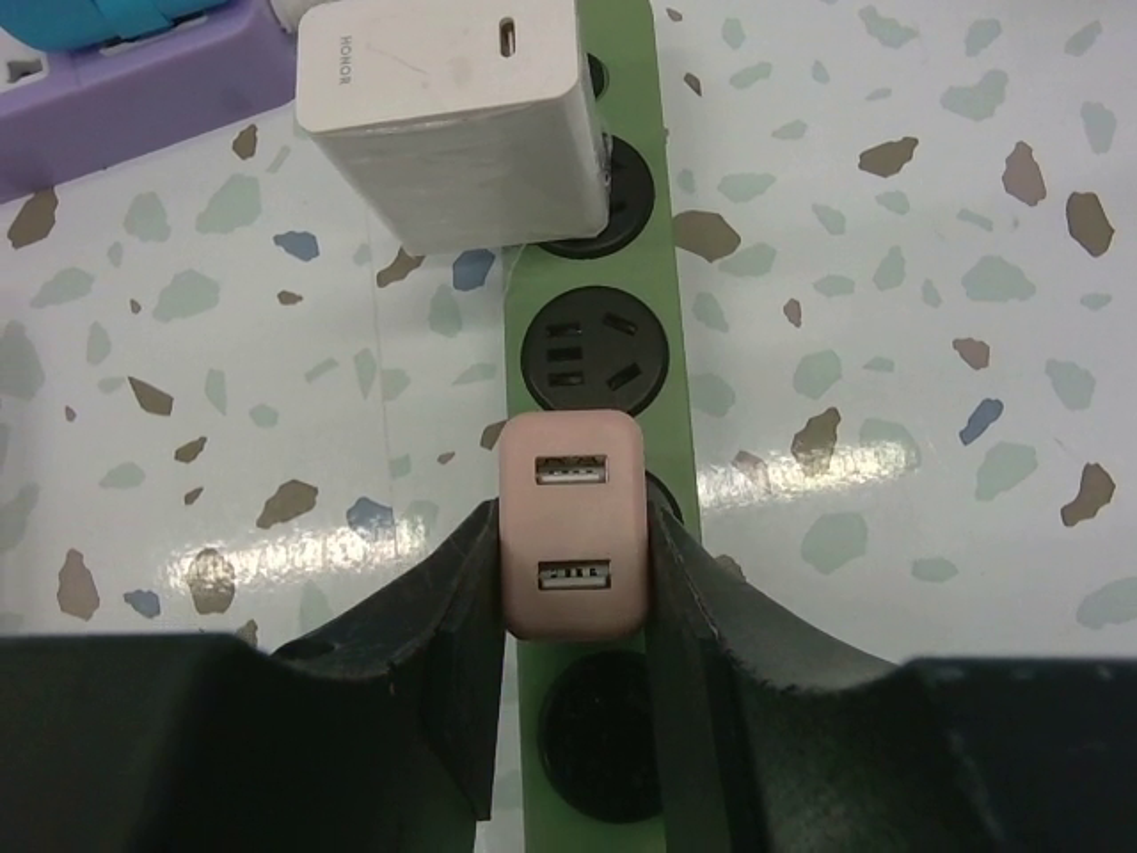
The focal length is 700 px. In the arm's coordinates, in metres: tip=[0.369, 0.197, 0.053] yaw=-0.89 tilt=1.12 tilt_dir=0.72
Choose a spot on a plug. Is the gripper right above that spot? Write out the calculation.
Plug: at (574, 487)
Going straight down, the gripper lands at: (576, 521)
Offset right in the picture ≈ 0.003 m
Offset up in the picture ≈ 0.002 m
Picture right, in the arm's axes = (cos(yaw), sin(yaw)) = (cos(-0.89), sin(-0.89)) = (0.629, -0.777)
Picture up, in the arm's axes = (-sin(yaw), cos(yaw)) = (0.777, 0.629)
Move = offset right × picture right + offset up × picture up = 0.003 × (0.629, -0.777) + 0.002 × (0.777, 0.629) = (0.003, -0.001) m
Goal = tip + move = (0.369, 0.197) + (0.003, -0.001) = (0.372, 0.196) m
Length of the move = √(0.003² + (-0.001)²) = 0.003 m
Lined up (within 0.02 m)? 0.003 < 0.02, so yes
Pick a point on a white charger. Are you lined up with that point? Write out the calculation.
White charger: at (452, 107)
Going straight down, the gripper lands at: (576, 521)
Offset right in the picture ≈ -0.020 m
Offset up in the picture ≈ 0.071 m
Picture right, in the arm's axes = (cos(yaw), sin(yaw)) = (cos(-0.89), sin(-0.89)) = (0.629, -0.777)
Picture up, in the arm's axes = (-sin(yaw), cos(yaw)) = (0.777, 0.629)
Move = offset right × picture right + offset up × picture up = -0.020 × (0.629, -0.777) + 0.071 × (0.777, 0.629) = (0.043, 0.060) m
Goal = tip + move = (0.369, 0.197) + (0.043, 0.060) = (0.412, 0.257) m
Length of the move = √(0.043² + 0.060²) = 0.074 m
Lined up (within 0.02 m)? 0.074 ≥ 0.02, so no
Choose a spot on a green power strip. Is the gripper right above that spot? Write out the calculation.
Green power strip: at (617, 27)
Going straight down, the gripper lands at: (576, 521)
Offset right in the picture ≈ 0.010 m
Offset up in the picture ≈ 0.139 m
Picture right, in the arm's axes = (cos(yaw), sin(yaw)) = (cos(-0.89), sin(-0.89)) = (0.629, -0.777)
Picture up, in the arm's axes = (-sin(yaw), cos(yaw)) = (0.777, 0.629)
Move = offset right × picture right + offset up × picture up = 0.010 × (0.629, -0.777) + 0.139 × (0.777, 0.629) = (0.114, 0.080) m
Goal = tip + move = (0.369, 0.197) + (0.114, 0.080) = (0.483, 0.277) m
Length of the move = √(0.114² + 0.080²) = 0.139 m
Lined up (within 0.02 m)? 0.139 ≥ 0.02, so no
